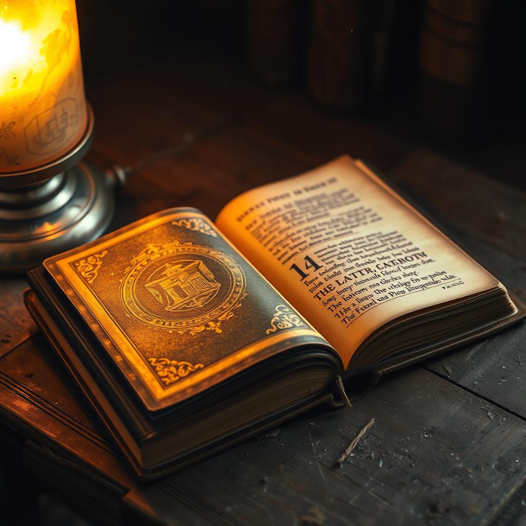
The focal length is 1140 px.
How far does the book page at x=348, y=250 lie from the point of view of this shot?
79 centimeters.
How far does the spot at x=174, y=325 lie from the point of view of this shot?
71 centimeters.
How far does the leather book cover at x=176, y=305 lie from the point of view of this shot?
73 centimeters.
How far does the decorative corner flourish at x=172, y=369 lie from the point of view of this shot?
68 centimeters.
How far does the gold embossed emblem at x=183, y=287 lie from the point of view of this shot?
74 centimeters.
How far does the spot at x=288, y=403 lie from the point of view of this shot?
71 centimeters.
